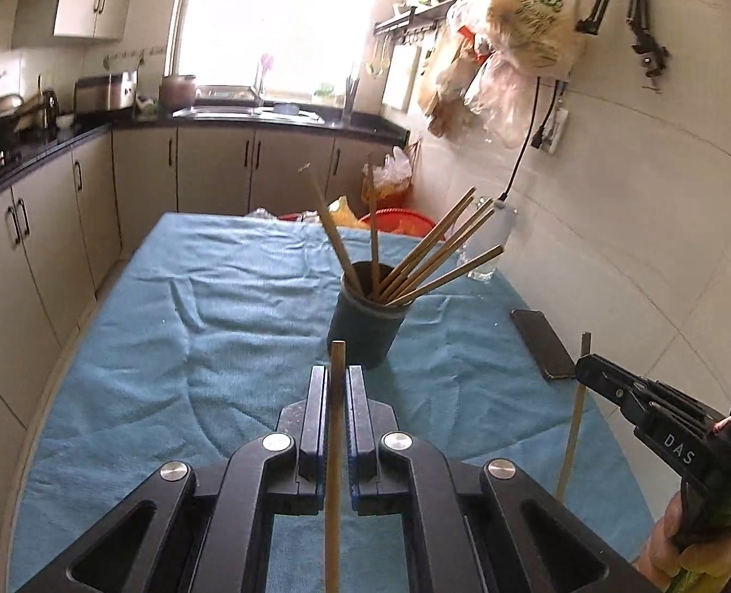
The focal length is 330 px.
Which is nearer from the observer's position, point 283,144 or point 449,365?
point 449,365

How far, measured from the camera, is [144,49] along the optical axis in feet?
4.01

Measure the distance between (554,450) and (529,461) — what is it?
0.05 metres

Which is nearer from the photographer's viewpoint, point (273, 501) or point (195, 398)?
point (273, 501)

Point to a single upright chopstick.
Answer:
(335,470)

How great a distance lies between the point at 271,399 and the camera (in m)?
0.32

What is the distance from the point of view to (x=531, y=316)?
55.4 cm

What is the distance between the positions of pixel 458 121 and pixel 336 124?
2.327ft

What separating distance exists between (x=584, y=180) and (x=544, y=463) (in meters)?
0.56

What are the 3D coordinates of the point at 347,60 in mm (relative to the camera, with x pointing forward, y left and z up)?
(1681, 83, 1447)

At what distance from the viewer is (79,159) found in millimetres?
869

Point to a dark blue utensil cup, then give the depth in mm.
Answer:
[366,324], 338 mm

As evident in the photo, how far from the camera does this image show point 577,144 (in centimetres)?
56.9

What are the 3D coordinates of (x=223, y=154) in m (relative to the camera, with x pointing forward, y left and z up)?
(1.321, 0.634, 0.650)

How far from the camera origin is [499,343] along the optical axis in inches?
19.12

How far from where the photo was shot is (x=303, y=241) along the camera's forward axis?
23.42 inches

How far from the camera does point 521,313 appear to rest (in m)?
0.56

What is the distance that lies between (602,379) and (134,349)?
1.407 feet

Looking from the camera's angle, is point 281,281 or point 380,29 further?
point 380,29
